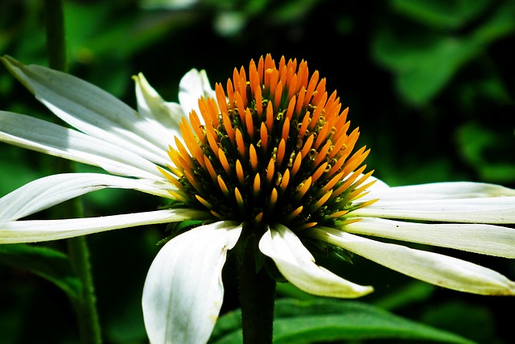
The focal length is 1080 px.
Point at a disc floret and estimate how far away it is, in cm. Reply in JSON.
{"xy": [269, 150], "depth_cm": 17.6}
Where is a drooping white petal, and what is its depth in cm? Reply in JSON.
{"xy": [305, 266], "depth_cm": 14.3}
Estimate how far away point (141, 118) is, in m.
0.192
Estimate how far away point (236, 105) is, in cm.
17.9
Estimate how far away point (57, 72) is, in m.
0.180
